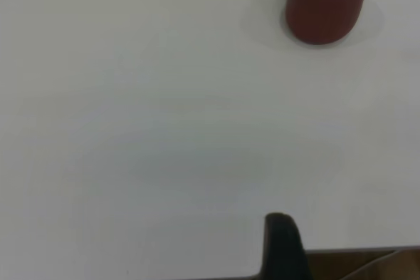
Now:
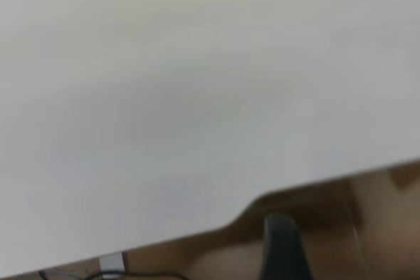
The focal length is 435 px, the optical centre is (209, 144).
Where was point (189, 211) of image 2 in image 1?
[219, 255]
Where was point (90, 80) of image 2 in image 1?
[149, 119]
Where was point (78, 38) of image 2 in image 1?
[145, 82]
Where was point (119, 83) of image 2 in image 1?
[173, 125]
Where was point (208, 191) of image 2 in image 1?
[240, 238]
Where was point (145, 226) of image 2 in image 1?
[174, 262]
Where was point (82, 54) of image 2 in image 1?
[145, 96]
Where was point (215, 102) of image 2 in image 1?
[259, 156]
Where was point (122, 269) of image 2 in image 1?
out of view
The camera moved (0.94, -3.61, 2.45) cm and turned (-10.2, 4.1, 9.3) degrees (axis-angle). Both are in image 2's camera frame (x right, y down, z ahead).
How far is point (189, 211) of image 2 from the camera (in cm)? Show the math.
Match in image 1: (219, 255)
Lens distortion: small
Without the rotation = (219, 255) rotated by (10.2, -4.1, -9.3) degrees = (199, 175)
Disparity in y = 175 - 211 = -36 px
Pixels from centre = 175 - 144 = 31 px
Depth = (focal length × move down - pixels from centre × move ahead) / disparity = (435 × (-3.61) - 31 × 2.45) / (-36) = (-1570.35 - 75.95) / (-36) = -1646.3 / (-36) = 45.7 cm
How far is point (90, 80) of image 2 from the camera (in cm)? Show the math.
Match in image 1: (149, 119)
Lens distortion: small
Without the rotation = (149, 119) rotated by (10.2, -4.1, -9.3) degrees = (105, 52)
Disparity in y = 52 - 80 = -28 px
Pixels from centre = 52 - 144 = -92 px
Depth = (focal length × move down - pixels from centre × move ahead) / disparity = (435 × (-3.61) - (-92) × 2.45) / (-28) = (-1570.35 - (-225.4)) / (-28) = -1344.95 / (-28) = 48.0 cm
